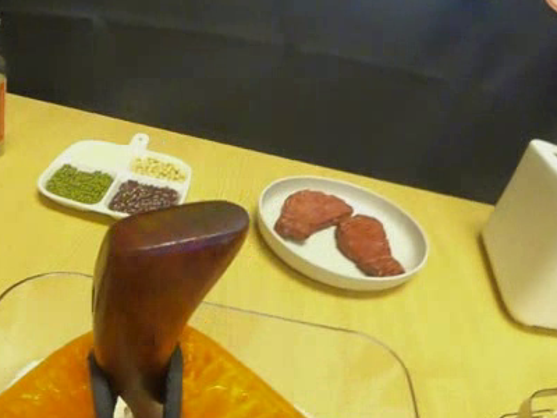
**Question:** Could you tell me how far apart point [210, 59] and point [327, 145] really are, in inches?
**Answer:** Around 10.7 in, point to point.

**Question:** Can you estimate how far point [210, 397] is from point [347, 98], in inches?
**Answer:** I get 28.5 in.

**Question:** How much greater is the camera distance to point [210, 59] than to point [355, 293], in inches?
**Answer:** About 10.0 in further away.

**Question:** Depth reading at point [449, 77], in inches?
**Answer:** It's 30.0 in away.

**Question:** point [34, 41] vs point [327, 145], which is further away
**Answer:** Point [327, 145].

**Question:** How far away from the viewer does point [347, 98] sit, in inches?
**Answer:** Somewhere near 30.0 in.

